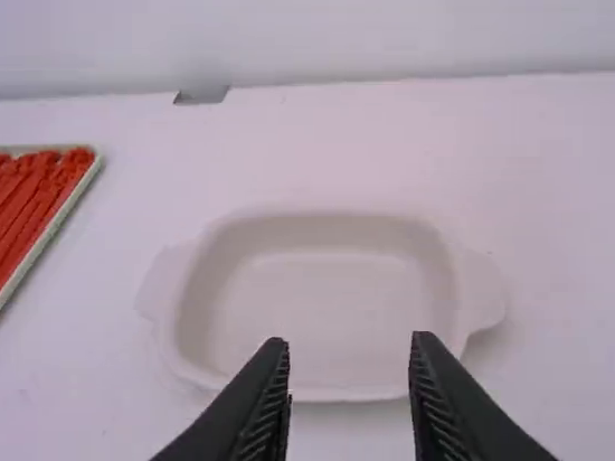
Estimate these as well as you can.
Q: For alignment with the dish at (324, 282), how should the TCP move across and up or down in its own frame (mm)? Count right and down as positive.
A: (-20, 133)
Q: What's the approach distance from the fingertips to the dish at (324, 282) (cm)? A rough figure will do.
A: 20
